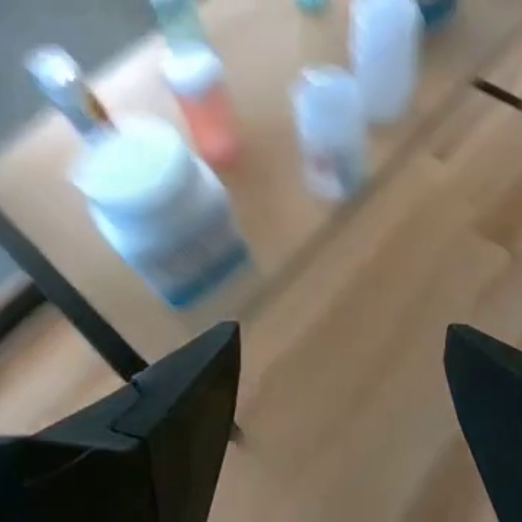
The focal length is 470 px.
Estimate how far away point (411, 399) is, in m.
0.346
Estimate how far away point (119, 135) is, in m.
0.170
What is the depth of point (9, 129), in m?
1.653
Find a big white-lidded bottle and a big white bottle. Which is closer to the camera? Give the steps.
Big white-lidded bottle: pixel (152, 189), depth ≈ 15.9 cm
Big white bottle: pixel (384, 28), depth ≈ 22.3 cm
Depths: 15.9 < 22.3
Closer to the camera: big white-lidded bottle
